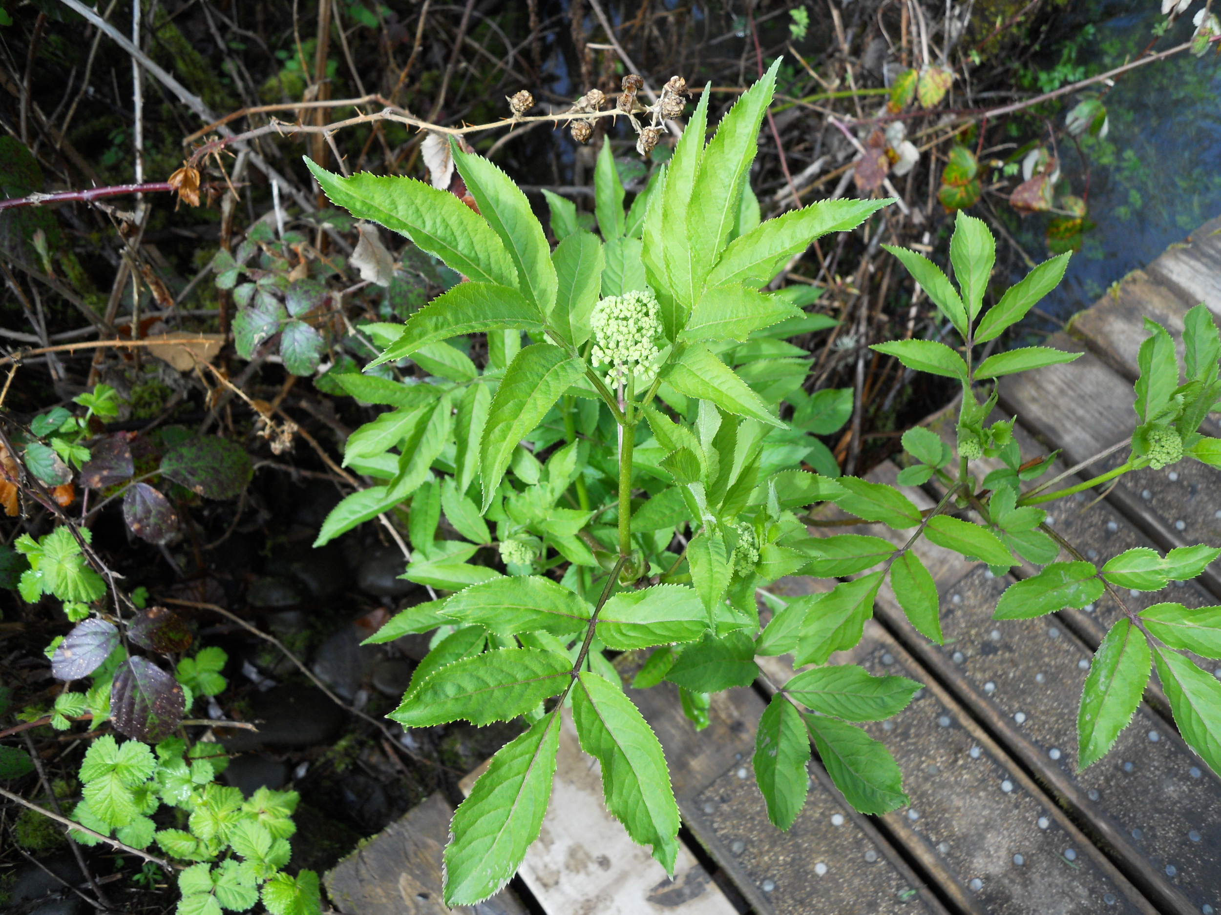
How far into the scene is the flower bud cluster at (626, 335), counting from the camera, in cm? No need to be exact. Roughly 43 cm from the viewpoint.
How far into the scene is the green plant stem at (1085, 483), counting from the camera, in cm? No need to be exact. Roughly 62 cm from the viewpoint.
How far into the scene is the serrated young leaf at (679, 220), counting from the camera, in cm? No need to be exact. Roughly 43 cm from the viewpoint.
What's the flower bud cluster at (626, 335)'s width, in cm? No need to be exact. Around 3 cm across.
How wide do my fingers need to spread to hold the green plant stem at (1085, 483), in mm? Approximately 4 mm.
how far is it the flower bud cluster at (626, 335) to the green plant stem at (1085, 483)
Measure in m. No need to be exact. 0.37 m or so.
